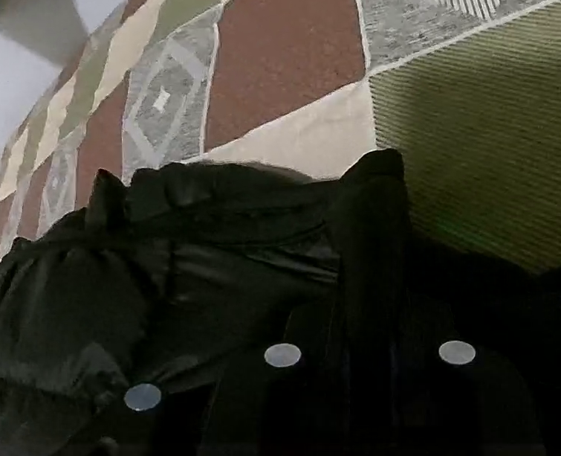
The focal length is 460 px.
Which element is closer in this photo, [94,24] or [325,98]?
[325,98]

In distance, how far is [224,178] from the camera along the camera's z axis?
192 mm

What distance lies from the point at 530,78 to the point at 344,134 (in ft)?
0.247

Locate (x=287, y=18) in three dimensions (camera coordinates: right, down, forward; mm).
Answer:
(1, -112, 231)

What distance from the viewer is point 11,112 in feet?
2.642

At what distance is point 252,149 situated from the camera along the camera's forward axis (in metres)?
0.215

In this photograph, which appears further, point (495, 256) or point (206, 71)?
point (206, 71)

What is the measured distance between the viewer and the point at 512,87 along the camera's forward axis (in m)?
0.127

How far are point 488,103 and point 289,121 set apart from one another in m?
0.095

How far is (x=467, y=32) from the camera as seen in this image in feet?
0.477

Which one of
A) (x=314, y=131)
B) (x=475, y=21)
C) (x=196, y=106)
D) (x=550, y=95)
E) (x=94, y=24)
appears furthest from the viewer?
(x=94, y=24)

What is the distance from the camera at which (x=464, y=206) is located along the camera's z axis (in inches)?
5.09

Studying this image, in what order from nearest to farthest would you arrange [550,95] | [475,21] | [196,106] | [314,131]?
[550,95] < [475,21] < [314,131] < [196,106]

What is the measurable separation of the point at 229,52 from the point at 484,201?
194mm

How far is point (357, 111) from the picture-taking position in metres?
0.174

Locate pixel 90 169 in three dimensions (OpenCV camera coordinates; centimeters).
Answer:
(-16.8, -4.4, 37.6)

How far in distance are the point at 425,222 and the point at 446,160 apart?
0.071 feet

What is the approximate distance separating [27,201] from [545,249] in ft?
1.989

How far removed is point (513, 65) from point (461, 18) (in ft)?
0.112

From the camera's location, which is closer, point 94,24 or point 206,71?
point 206,71

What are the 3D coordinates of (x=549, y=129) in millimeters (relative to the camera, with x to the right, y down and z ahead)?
(78, -27, 114)

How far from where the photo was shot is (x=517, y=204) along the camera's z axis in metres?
0.117

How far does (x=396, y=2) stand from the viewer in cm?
17.6
